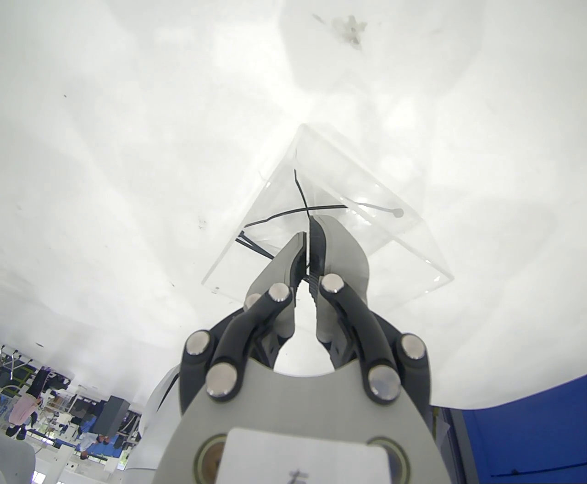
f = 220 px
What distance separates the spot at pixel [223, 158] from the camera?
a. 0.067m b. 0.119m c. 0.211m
b

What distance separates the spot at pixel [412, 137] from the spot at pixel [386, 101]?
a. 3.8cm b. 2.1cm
b

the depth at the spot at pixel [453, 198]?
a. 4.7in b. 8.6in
a

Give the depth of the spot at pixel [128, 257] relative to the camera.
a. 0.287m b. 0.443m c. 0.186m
c

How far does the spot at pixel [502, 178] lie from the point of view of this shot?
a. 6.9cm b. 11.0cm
b

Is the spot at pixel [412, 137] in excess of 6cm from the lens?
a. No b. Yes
b

